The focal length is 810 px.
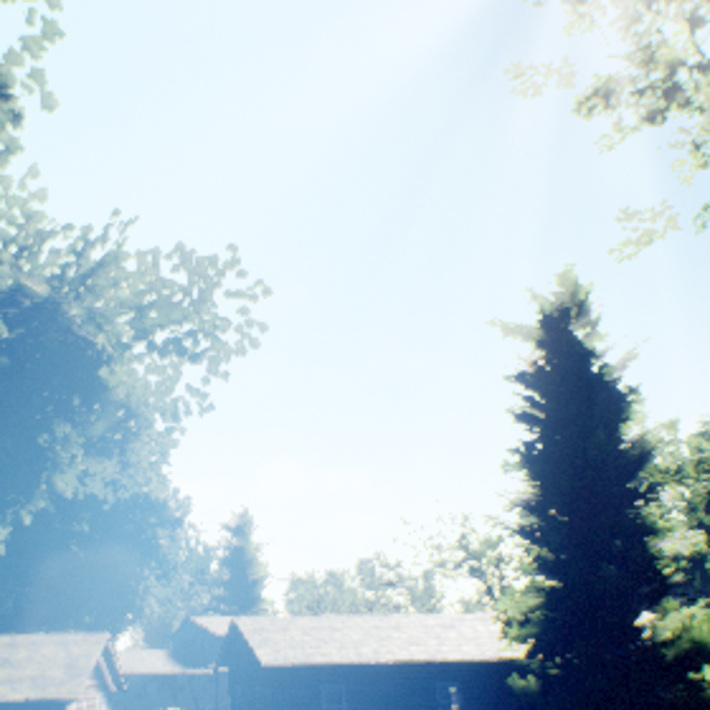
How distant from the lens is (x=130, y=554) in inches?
1682

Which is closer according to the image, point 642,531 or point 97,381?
point 97,381

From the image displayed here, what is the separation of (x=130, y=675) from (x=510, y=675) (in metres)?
48.8

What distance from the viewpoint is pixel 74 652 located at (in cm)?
2652

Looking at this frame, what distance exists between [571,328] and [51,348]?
23.5 metres

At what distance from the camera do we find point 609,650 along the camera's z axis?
33.0 m

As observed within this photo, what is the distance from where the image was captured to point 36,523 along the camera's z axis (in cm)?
3594

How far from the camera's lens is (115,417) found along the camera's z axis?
73.1 feet

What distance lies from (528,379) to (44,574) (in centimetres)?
2748

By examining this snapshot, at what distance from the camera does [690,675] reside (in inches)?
1314

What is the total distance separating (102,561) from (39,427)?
22917 mm

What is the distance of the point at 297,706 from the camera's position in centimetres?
3169

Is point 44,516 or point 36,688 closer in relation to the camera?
point 36,688

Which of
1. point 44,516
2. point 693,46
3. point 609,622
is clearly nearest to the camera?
point 693,46

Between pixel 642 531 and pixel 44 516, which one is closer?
pixel 642 531

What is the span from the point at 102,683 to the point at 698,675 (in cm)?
2355

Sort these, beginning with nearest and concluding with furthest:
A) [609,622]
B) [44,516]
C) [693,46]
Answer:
[693,46] < [609,622] < [44,516]

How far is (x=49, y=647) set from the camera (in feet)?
88.6

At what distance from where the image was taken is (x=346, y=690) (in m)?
32.6

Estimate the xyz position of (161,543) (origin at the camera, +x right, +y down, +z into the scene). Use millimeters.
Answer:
(-11330, 11106, 44780)

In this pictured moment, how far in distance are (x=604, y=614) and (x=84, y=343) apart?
22164 millimetres

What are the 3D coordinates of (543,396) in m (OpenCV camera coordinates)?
(7.64, 2.14, 36.81)

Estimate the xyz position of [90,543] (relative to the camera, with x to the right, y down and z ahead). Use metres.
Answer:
(-14.63, 10.51, 41.84)
